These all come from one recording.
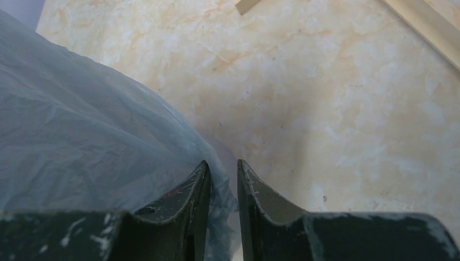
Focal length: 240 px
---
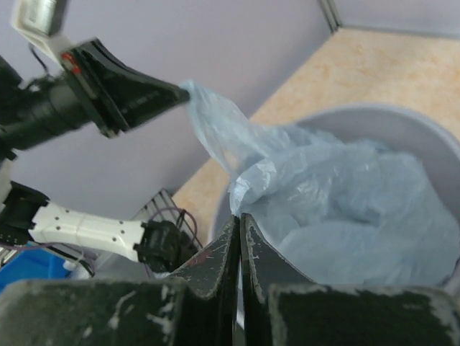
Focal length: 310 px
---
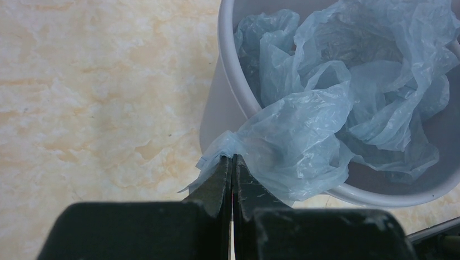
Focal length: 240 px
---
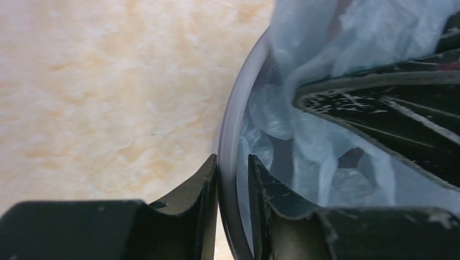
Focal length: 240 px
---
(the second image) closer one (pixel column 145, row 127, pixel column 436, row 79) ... pixel column 436, row 79
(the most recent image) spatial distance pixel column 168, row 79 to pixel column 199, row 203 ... 13.2 inches
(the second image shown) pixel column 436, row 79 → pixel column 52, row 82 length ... 26.3 inches
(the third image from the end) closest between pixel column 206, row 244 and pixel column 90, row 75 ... pixel column 90, row 75
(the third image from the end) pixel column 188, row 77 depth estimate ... 32.6 inches
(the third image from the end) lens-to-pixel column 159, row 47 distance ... 30.0 inches
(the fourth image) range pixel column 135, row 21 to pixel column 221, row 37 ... 5.7 inches
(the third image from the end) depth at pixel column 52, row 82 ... 13.6 inches
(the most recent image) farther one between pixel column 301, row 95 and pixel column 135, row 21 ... pixel column 135, row 21
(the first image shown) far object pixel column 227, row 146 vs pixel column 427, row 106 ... pixel column 227, row 146
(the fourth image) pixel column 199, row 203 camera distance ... 3.1 inches
